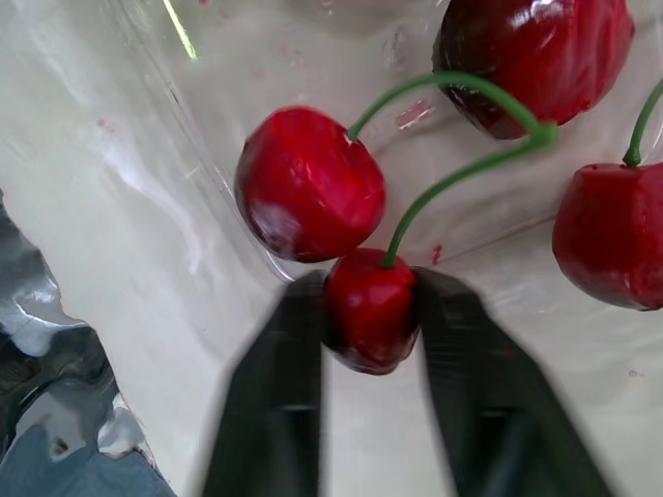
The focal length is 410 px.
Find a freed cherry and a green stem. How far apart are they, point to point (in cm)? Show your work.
Freed cherry: at (309, 185), depth ~ 7.4 cm
Green stem: at (632, 154), depth ~ 8.7 cm
Difference across the image ~ 6.9 cm
Depth difference = 8.7 - 7.4 = 1.3 cm
Total distance = sqrt(difference across the image**2 + depth difference**2) = sqrt(6.9**2 + 1.3**2) = 7.0 cm
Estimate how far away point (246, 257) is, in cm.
10.8
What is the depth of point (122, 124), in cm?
9.7
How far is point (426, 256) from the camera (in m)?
0.103
